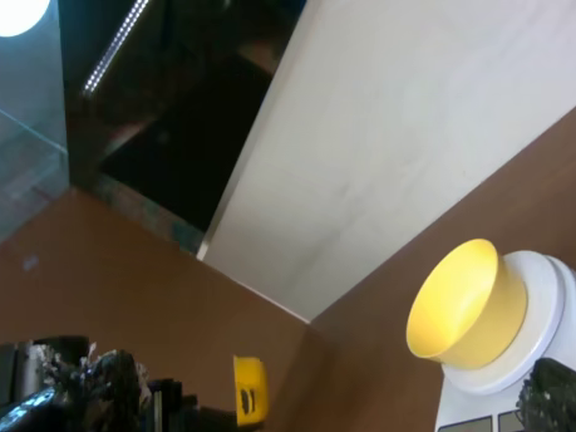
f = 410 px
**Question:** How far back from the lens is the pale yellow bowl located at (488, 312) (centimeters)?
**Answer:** 30.7

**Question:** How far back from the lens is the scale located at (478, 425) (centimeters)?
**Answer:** 32.7

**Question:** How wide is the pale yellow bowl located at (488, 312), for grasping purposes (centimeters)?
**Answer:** 10.7

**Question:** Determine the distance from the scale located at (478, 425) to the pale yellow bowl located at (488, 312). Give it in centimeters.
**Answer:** 9.8

